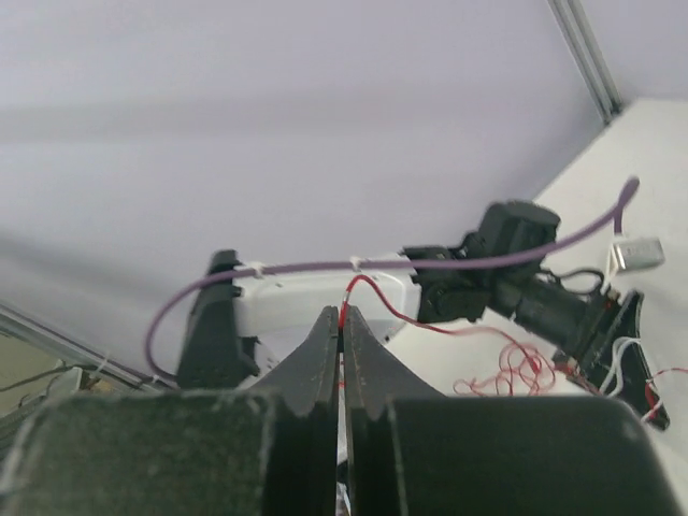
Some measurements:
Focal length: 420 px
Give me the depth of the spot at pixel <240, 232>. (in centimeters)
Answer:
approximately 73.0 centimeters
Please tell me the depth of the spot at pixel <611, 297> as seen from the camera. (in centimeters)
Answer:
approximately 39.5 centimeters
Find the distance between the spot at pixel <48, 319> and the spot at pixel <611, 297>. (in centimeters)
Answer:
approximately 81.3 centimeters
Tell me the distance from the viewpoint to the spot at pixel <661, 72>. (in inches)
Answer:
approximately 27.4 inches
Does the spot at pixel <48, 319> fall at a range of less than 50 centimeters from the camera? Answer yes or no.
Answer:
no
